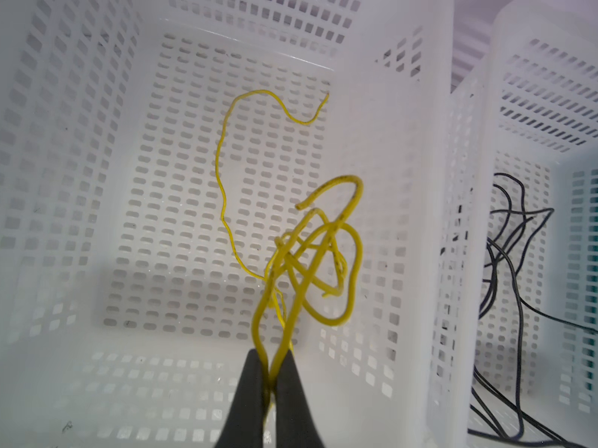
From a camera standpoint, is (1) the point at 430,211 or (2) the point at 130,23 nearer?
(1) the point at 430,211

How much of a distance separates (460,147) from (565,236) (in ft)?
0.79

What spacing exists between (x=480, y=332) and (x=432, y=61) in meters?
0.27

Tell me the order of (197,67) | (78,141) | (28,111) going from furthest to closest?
(197,67) > (78,141) > (28,111)

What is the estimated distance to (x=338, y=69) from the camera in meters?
0.26

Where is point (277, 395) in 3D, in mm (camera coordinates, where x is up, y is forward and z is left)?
(-44, 71, 6)

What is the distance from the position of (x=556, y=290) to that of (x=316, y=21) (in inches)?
15.09

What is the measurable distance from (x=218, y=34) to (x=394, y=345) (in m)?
0.29

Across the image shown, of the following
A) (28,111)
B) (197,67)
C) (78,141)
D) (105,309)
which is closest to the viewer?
(28,111)

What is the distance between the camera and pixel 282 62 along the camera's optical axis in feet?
0.83

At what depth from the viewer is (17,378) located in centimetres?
13.1

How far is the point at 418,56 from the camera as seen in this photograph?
202mm

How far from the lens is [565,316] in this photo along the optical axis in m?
0.32

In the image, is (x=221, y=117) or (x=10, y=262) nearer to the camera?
(x=10, y=262)

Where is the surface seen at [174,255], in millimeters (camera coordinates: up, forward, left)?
(-26, 213, 110)

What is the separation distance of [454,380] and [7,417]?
250mm

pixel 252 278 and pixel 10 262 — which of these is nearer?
pixel 10 262

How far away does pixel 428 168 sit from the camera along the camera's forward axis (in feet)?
0.57

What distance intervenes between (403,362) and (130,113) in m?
0.27

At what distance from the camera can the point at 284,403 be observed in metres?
0.07

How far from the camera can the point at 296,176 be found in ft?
0.82

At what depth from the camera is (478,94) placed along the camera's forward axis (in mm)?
200

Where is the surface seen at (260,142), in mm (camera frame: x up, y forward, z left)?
(74, 243, 39)
